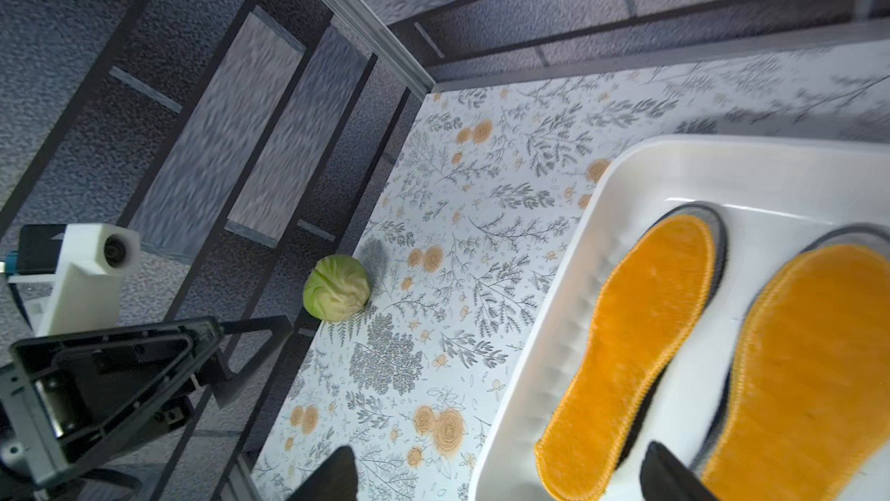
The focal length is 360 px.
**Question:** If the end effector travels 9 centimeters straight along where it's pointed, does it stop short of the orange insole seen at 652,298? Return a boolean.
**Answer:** true

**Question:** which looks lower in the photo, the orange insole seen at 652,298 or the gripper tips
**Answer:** the gripper tips

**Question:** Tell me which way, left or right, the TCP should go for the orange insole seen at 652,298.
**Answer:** right

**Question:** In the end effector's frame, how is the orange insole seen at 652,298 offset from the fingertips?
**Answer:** 12.6 centimeters right, then 6.9 centimeters down, then 18.7 centimeters forward

